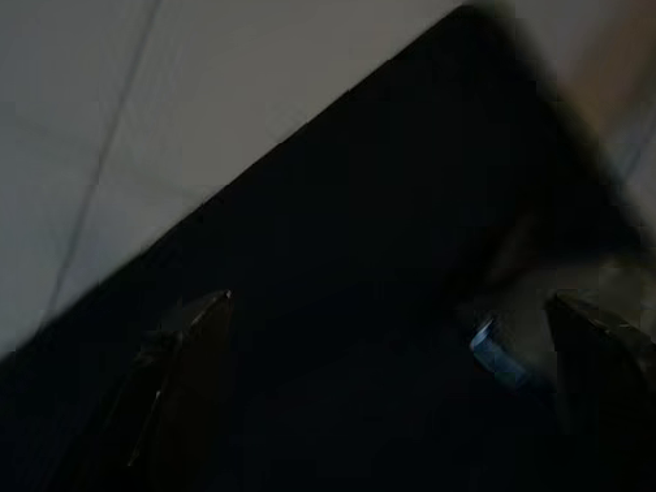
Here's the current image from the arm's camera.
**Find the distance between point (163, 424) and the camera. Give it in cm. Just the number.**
7.4

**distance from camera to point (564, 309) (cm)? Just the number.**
10.6

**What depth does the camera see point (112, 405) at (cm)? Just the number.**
7.4

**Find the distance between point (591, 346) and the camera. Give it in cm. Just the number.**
9.1

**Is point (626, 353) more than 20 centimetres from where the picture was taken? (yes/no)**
no

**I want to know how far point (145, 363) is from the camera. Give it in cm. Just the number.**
8.0

